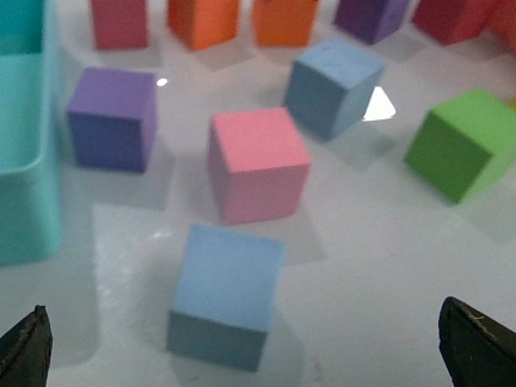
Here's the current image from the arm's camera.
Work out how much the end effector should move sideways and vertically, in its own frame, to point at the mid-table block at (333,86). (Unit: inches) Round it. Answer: 4 in right / 2 in down
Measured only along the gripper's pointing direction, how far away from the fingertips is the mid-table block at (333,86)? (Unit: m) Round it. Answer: 0.31 m
